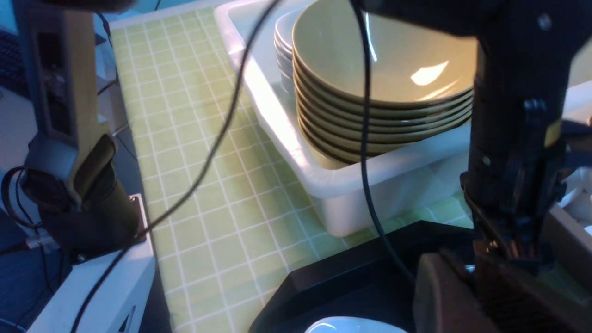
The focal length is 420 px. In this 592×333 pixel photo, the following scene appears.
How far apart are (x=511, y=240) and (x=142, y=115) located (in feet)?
1.930

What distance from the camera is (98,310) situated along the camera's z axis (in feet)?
1.697

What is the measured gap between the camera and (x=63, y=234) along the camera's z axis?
0.487m

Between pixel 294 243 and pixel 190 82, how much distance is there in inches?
15.48

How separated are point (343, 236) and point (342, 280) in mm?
73

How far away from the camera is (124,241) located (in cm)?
53.7

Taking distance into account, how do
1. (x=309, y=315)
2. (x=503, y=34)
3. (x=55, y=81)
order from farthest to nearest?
(x=309, y=315) → (x=55, y=81) → (x=503, y=34)

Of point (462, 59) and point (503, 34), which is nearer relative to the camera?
point (503, 34)

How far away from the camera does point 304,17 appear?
0.489m

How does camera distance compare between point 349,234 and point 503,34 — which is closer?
point 503,34

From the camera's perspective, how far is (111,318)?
516mm

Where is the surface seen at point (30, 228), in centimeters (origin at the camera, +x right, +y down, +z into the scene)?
(-32.4, 6.4, 49.8)

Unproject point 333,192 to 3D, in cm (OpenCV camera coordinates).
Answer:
(2.8, 1.7, 39.8)

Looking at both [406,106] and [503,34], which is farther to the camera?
[406,106]

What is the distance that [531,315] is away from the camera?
0.272ft

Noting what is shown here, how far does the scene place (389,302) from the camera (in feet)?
1.521

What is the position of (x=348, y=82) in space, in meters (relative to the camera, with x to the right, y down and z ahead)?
(0.054, -0.111, 0.509)

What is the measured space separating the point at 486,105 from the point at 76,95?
1.137 feet

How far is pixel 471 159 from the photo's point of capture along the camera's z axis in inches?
13.08

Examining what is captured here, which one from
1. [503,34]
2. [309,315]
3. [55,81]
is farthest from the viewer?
[309,315]

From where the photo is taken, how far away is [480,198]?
0.335 metres

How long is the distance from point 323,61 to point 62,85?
270 mm

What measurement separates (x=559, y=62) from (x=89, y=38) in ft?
1.213
